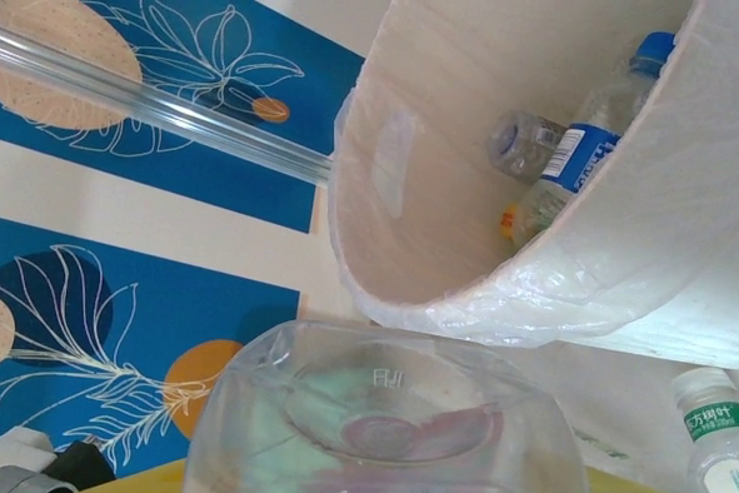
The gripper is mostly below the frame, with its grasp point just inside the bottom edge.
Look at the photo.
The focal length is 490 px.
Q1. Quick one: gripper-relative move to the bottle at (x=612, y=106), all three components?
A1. 0.148 metres to the right / 0.043 metres up / 0.263 metres forward

